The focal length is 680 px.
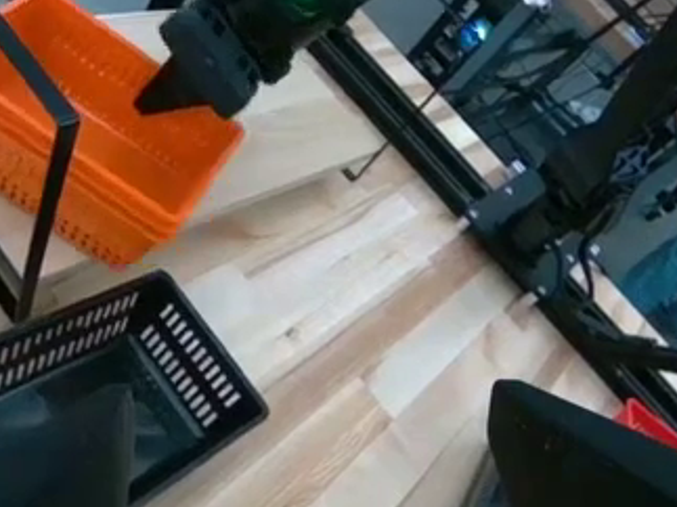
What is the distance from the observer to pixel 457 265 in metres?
0.731

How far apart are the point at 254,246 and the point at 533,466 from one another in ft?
1.570

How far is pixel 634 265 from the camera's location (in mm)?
2885

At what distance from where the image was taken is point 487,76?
2.622m

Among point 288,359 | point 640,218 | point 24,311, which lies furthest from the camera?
point 640,218

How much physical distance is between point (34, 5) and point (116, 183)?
0.160 meters

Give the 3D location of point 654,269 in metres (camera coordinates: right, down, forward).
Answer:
(1.188, 0.066, 2.752)

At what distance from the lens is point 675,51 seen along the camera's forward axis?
0.581 meters

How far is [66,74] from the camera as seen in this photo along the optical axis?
440mm

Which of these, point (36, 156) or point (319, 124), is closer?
point (36, 156)

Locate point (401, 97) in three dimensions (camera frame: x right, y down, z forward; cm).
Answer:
(7.1, -18.6, 84.5)

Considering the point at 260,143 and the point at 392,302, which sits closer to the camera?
the point at 260,143

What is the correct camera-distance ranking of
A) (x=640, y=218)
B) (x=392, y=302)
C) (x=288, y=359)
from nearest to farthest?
1. (x=288, y=359)
2. (x=392, y=302)
3. (x=640, y=218)

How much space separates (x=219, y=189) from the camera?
19.80 inches

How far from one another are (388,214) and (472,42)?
2260 mm

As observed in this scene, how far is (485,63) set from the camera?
249.9 centimetres

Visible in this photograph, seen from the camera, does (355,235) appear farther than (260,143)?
Yes

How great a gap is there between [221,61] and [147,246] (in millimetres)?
106

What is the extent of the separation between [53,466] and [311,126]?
0.582 meters

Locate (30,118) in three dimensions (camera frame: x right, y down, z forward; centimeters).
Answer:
(-15.7, -6.9, 33.1)

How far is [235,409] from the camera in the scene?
404 millimetres

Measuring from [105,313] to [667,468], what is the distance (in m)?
0.360

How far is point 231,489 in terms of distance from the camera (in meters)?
0.412
